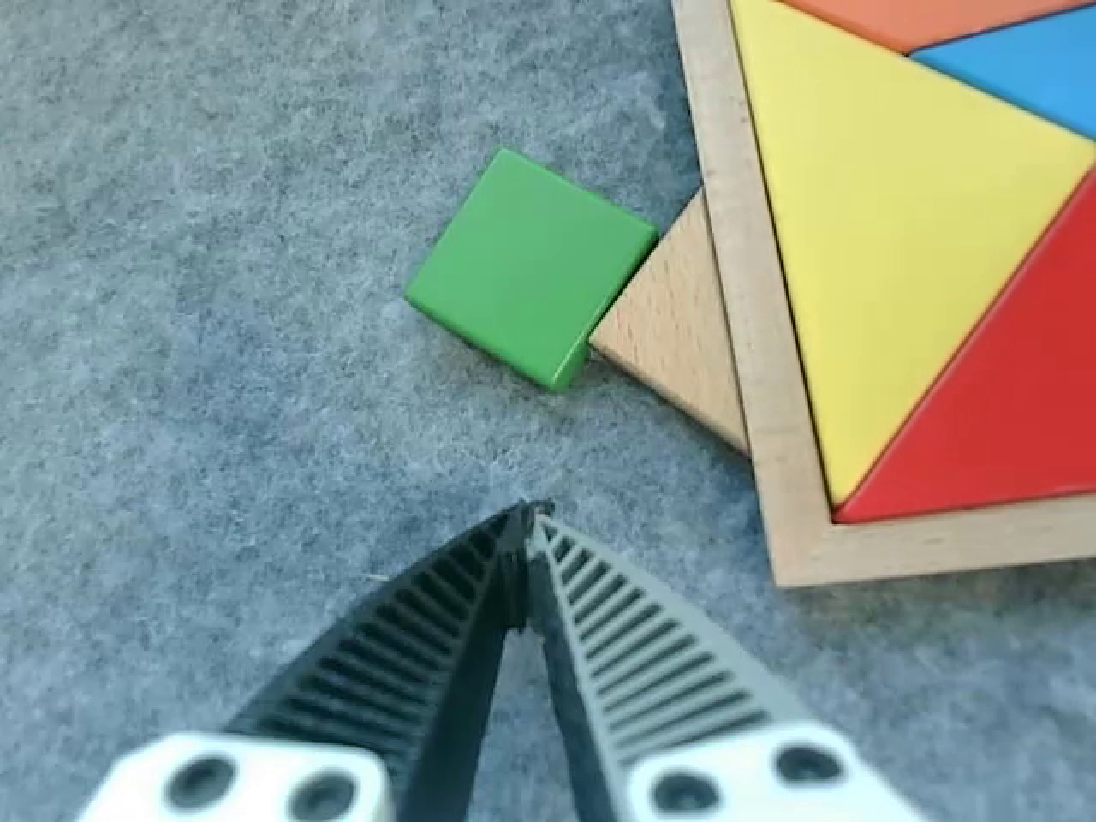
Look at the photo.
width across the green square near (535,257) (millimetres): 34
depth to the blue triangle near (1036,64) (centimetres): 12.2
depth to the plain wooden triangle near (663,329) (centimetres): 13.4
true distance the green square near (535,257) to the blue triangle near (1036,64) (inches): 3.4
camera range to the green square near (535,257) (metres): 0.140
